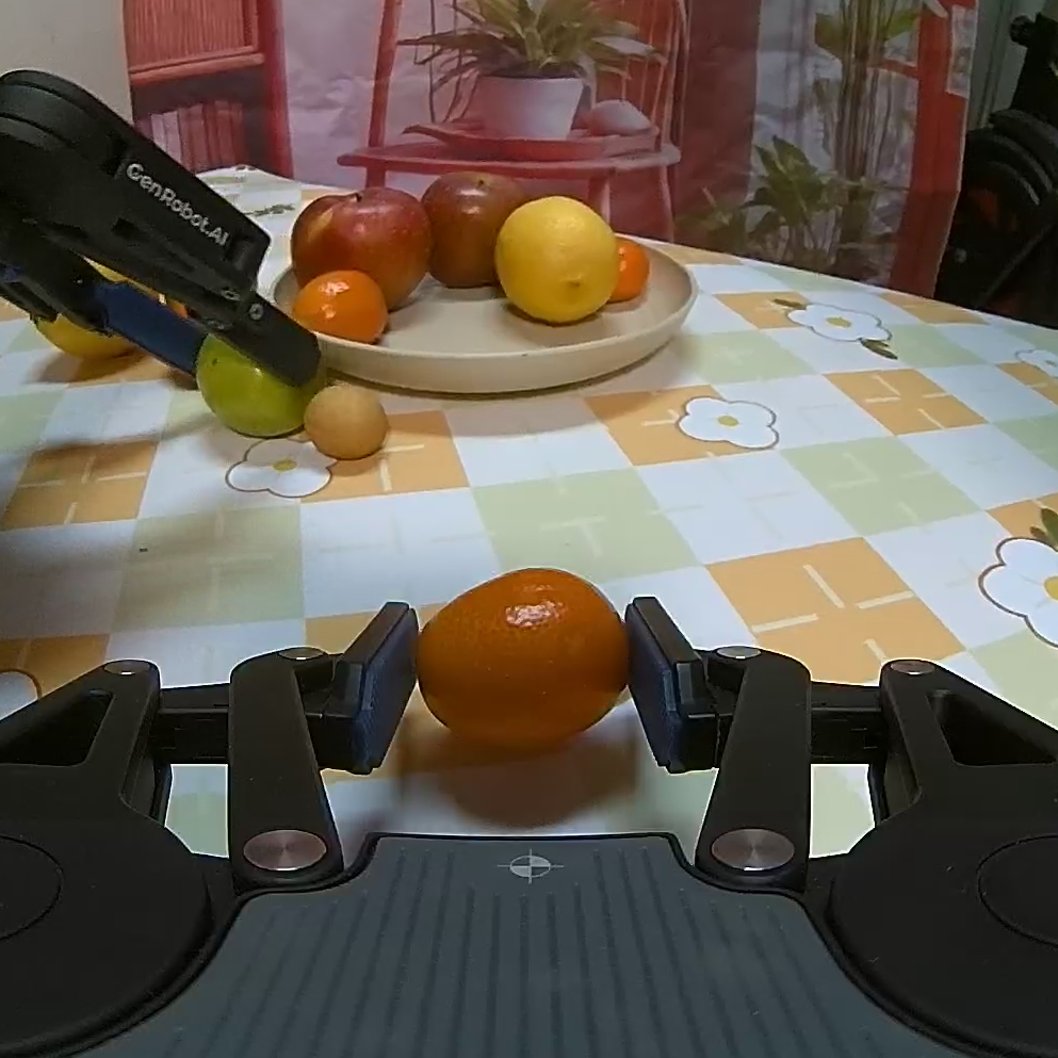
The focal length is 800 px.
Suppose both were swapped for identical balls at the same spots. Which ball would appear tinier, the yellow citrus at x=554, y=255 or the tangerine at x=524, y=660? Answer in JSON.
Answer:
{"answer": "the yellow citrus"}
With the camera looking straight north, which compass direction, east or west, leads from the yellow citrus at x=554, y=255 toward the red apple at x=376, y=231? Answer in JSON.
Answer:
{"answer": "west"}
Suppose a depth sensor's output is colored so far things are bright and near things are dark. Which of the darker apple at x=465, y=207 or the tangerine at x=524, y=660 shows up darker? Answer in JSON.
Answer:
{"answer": "the tangerine"}
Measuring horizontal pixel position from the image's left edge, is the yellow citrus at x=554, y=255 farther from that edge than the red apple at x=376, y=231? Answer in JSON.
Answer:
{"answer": "yes"}
